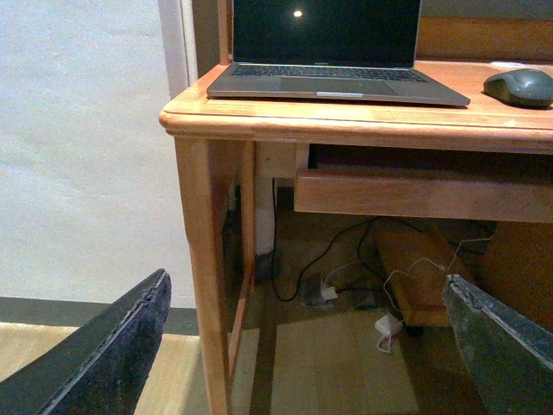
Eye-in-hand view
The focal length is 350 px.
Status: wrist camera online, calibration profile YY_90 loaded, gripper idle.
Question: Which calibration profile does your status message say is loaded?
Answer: Profile YY_90

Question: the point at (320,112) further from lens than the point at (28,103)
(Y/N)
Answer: N

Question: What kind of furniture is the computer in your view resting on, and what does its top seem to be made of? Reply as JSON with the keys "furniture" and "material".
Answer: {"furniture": "desk", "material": "wood"}

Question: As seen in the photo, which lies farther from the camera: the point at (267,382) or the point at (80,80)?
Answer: The point at (267,382)

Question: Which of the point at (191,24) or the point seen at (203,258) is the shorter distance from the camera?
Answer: The point seen at (203,258)

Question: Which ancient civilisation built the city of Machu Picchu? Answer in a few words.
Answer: The Inca

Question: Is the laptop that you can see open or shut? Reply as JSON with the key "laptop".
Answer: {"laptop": "open"}

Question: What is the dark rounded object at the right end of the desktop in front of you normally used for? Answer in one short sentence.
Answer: It is used to move the pointer and click on things on a computer.

